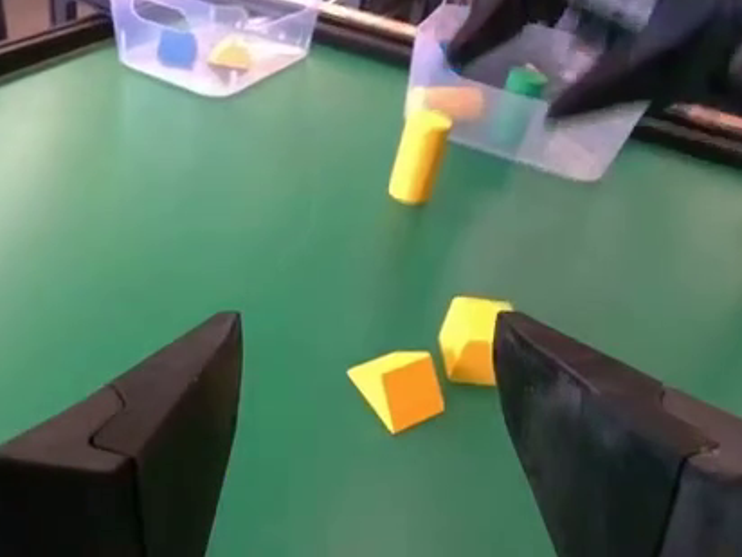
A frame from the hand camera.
Determine the physical width of the yellow wedge at (x=397, y=388). Use centimetres.
around 3.4cm

Which is at a greater distance from the camera, the yellow wedge at (x=397, y=388) or the yellow cylinder at (x=420, y=157)?
the yellow cylinder

What distance is the yellow cube at (x=474, y=339) from the camera at (centimetres)?
around 27.4cm

